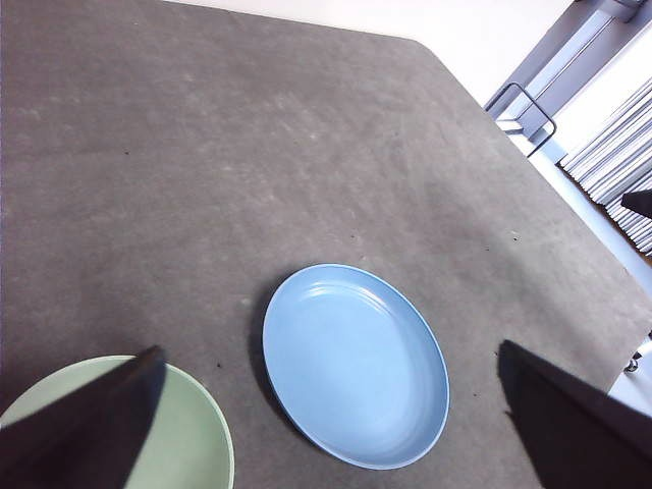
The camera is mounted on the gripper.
Move the jaws to point at the blue plate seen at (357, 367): how far each way (millimetres)? Use a full sentence.
Answer: Lining up the fingers on the blue plate means moving them 21 millimeters to the right and 194 millimeters down.
What is the depth gap between the gripper fingertips and the blue plate, along the approach direction only (millimetres)? Use a full sentence.
Answer: In the pointing direction, the distance still to close between the jaws and the blue plate is 269 millimeters.
